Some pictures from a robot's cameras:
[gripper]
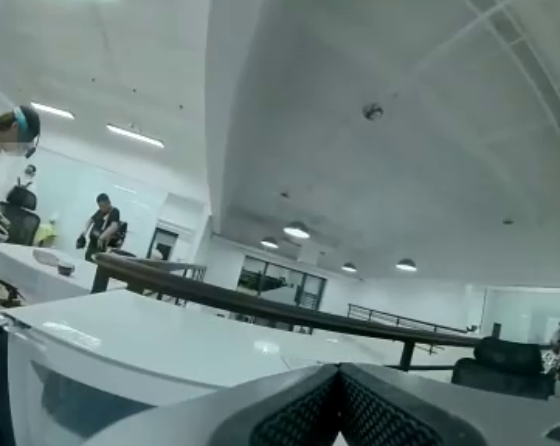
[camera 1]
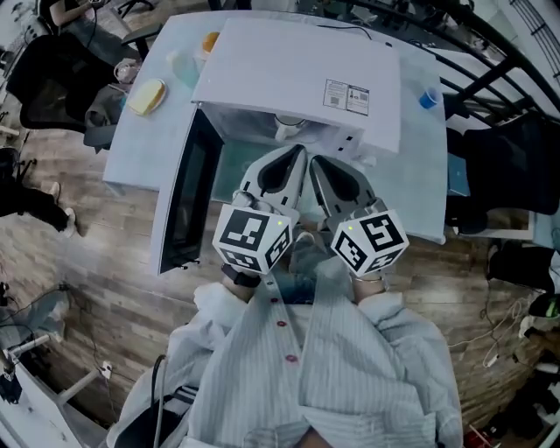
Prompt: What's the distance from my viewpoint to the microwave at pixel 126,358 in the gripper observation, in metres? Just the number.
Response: 0.15

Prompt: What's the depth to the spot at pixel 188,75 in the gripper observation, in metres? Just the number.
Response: 3.08

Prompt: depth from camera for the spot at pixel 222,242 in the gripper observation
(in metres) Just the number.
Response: 6.21

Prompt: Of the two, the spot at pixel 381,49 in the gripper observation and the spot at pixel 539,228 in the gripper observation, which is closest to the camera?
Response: spot at pixel 381,49 in the gripper observation

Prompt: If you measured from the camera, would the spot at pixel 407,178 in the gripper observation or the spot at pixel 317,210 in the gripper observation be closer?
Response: spot at pixel 407,178 in the gripper observation

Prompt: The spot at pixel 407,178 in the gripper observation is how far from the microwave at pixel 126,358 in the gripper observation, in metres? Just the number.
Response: 3.99

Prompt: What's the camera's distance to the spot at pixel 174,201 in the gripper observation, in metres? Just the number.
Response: 4.76

